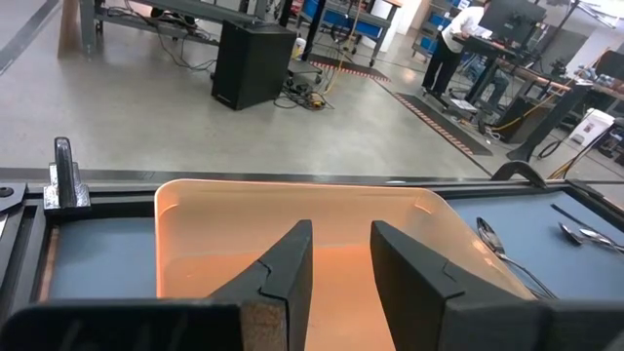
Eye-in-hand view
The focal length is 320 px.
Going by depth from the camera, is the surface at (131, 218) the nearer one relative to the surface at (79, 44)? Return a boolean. True
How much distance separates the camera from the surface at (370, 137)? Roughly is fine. 2.7 metres.
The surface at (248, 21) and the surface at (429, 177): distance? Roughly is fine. 1.8 metres.
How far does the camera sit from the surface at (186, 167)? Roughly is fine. 1.6 metres.
